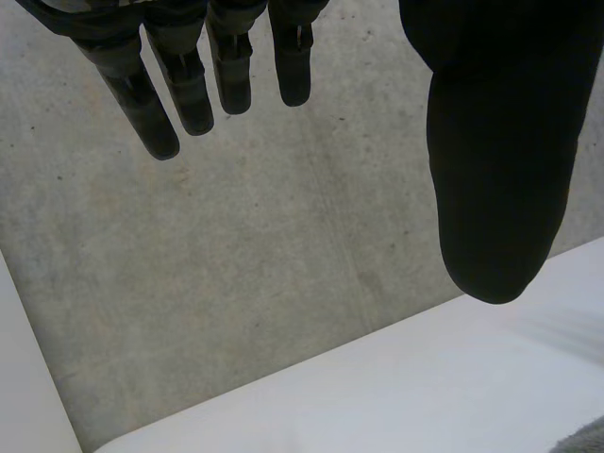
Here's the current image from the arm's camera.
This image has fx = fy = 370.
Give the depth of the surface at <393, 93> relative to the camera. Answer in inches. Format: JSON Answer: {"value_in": 29.4}
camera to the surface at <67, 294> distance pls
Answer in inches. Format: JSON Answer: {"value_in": 25.3}
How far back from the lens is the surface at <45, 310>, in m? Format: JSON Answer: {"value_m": 0.636}
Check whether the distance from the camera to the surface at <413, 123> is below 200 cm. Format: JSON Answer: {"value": true}
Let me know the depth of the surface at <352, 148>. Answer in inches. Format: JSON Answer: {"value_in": 28.9}
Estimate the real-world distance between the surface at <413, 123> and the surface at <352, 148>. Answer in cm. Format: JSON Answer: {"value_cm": 14.3}
